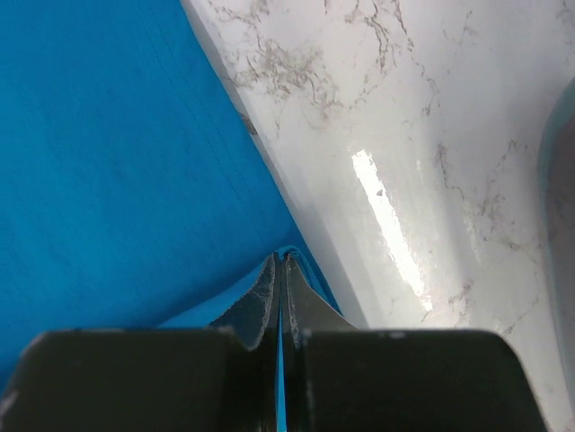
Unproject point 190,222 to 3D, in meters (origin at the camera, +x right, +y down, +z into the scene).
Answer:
(-0.049, 0.003, 0.179)

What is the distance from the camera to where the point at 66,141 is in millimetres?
173

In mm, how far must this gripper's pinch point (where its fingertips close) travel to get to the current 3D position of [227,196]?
48

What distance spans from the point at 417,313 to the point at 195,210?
0.127 meters

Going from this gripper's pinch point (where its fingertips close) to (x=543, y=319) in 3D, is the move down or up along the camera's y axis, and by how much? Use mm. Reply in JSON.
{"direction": "down", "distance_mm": 32}

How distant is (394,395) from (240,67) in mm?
156

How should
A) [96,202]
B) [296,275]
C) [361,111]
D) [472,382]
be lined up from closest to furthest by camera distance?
1. [472,382]
2. [296,275]
3. [361,111]
4. [96,202]

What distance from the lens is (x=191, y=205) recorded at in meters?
0.177

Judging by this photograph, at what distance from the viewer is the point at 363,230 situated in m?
0.174

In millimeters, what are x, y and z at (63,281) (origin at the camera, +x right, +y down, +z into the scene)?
(-124, 36, 194)

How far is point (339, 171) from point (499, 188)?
0.075 metres

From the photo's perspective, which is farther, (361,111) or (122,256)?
(122,256)

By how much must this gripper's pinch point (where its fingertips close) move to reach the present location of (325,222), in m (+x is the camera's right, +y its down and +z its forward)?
(0.022, -0.018, 0.025)

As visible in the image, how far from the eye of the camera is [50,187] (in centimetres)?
18.0

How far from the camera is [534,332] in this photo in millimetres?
181

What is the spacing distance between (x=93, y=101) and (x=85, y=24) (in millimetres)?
33

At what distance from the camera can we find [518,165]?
16.0 cm

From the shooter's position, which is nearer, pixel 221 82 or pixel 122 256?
pixel 221 82

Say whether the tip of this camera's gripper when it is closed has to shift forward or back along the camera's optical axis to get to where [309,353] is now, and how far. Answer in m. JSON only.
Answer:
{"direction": "back", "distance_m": 0.115}

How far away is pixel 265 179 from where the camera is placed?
169 mm

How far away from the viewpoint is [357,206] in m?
0.171

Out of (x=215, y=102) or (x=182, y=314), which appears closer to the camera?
(x=215, y=102)

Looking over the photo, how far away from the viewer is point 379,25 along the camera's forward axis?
0.149 m

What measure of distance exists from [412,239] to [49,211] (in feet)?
0.616

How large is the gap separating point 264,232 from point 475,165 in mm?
105

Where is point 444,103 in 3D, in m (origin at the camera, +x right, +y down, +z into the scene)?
(0.071, -0.050, 0.155)

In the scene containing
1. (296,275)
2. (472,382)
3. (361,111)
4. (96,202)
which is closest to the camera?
(472,382)
